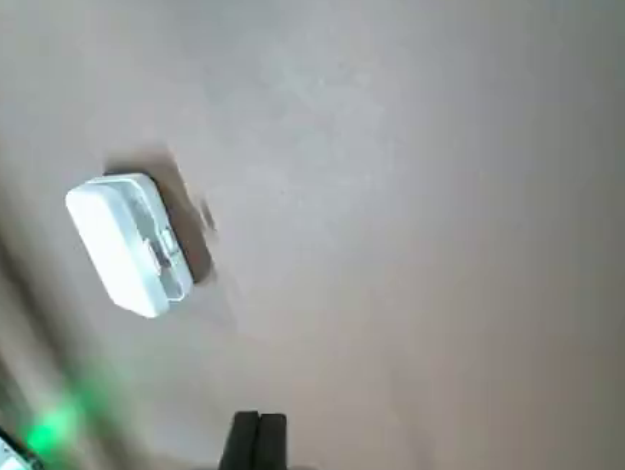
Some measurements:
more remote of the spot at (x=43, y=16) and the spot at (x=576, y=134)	spot at (x=43, y=16)
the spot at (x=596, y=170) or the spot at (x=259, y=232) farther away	spot at (x=259, y=232)
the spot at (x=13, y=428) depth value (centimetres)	88
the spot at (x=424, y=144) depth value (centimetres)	31
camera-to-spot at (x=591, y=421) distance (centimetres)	35
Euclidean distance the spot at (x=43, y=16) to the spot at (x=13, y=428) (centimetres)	74
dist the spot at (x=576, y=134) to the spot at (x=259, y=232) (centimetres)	21
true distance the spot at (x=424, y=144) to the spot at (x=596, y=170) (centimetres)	9
